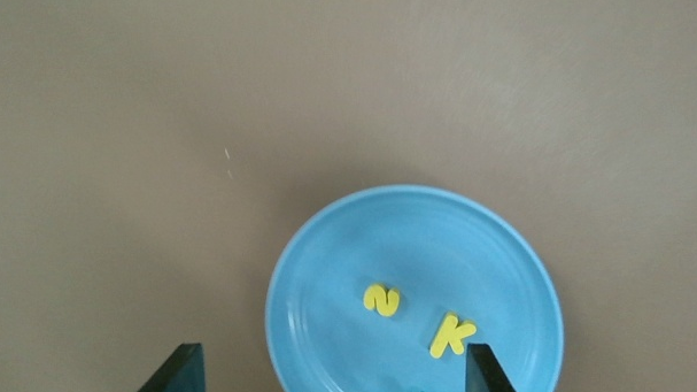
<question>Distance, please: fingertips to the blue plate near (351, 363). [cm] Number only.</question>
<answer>17.1</answer>
